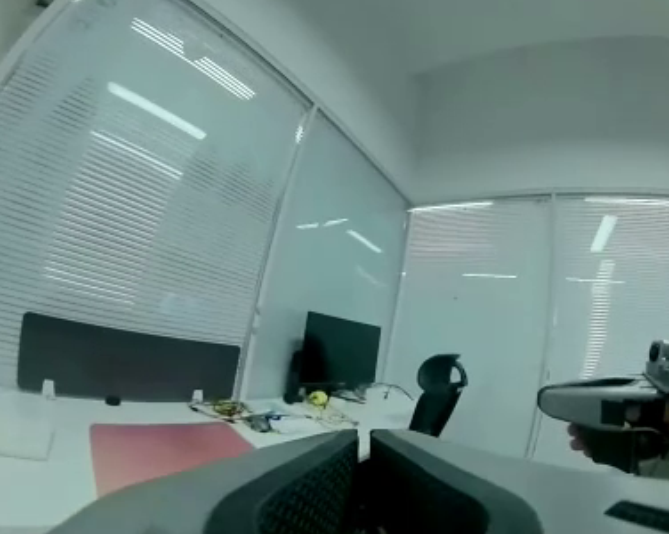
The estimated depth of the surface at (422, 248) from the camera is 2.14 m.
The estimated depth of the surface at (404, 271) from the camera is 2.18 m.
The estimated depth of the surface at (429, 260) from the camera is 2.07 m.
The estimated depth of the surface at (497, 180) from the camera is 1.88 m.
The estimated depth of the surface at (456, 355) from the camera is 1.11 m.
